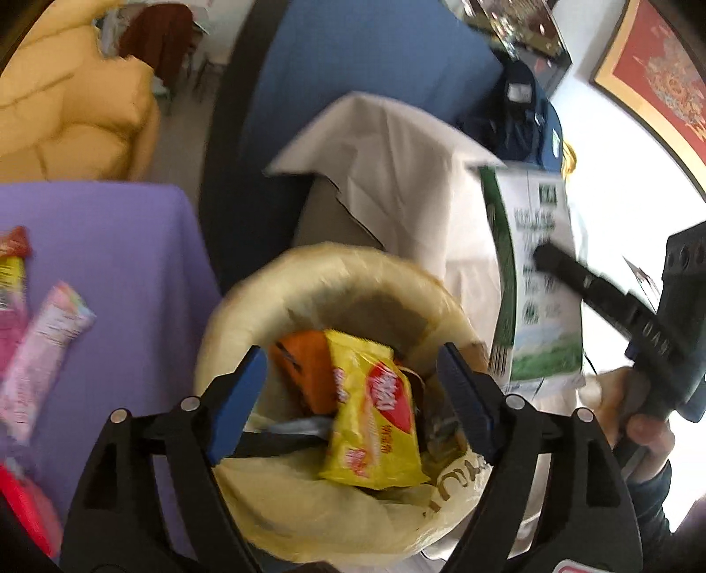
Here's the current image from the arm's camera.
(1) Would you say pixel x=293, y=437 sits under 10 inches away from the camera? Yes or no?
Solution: Yes.
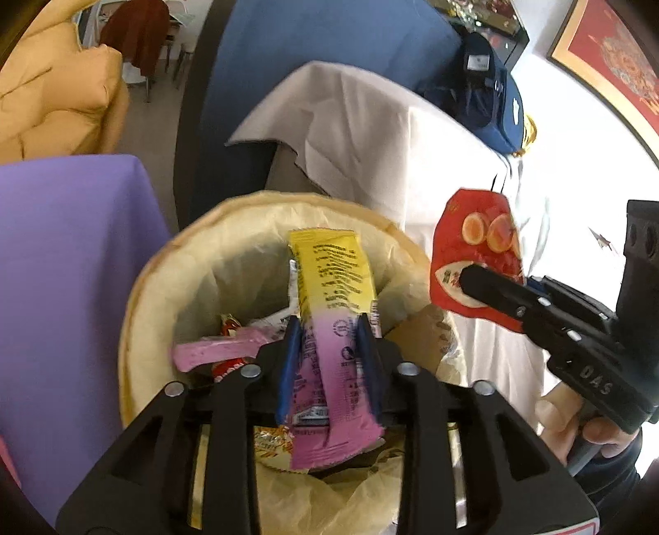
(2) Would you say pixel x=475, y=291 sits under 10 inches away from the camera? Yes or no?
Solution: Yes.
